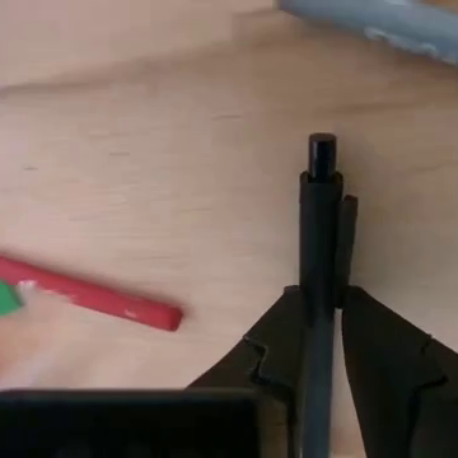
**With the origin at the black pen near (319, 242) and x increasing to the right in the image, is the red crayon near (76, 291)'s x coordinate negative or positive?**
Negative

**If this picture were rotated 180 degrees, would the black pen near (319, 242) end up to the left or right of the red crayon near (76, 291)?**
Left

**To make 'the red crayon near (76, 291) is ___ the camera than the black pen near (319, 242)' true, which would you put in the blank, farther from or closer to?**
Farther from

